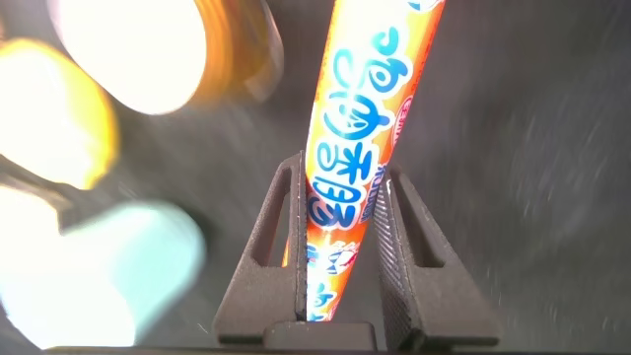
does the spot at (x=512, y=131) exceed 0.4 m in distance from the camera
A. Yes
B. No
B

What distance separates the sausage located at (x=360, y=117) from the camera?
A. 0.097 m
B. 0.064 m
A

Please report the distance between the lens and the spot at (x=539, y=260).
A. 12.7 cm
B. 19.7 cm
B

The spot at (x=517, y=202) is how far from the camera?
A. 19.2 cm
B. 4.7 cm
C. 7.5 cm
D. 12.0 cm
A

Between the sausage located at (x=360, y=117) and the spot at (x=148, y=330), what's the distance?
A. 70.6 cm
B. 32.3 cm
B

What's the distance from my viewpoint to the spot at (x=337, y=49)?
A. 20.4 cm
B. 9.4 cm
B

